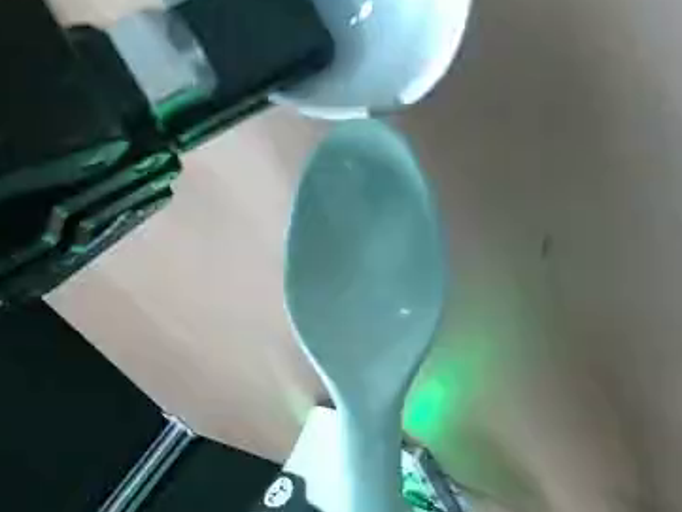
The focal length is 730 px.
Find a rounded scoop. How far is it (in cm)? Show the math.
Location: (367, 246)
Edges: (365, 121), (365, 405)
Apparent span = 405 - 121 = 284 px
Physical span ≈ 5.8 cm
Distance from the camera = focal length * physical span / apparent span = 730 * 5.8 / 284 = 14.9 cm
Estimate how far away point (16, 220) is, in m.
0.191
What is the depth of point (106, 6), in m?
0.473
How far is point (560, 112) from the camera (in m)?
0.350
